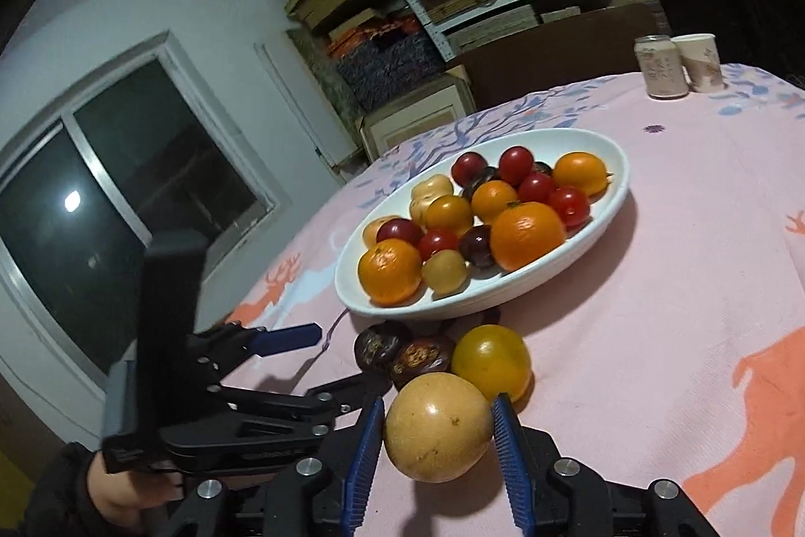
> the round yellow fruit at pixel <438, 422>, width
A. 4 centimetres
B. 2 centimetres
A
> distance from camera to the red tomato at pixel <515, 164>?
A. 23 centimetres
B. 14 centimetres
A
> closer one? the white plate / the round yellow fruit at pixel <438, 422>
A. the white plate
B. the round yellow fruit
B
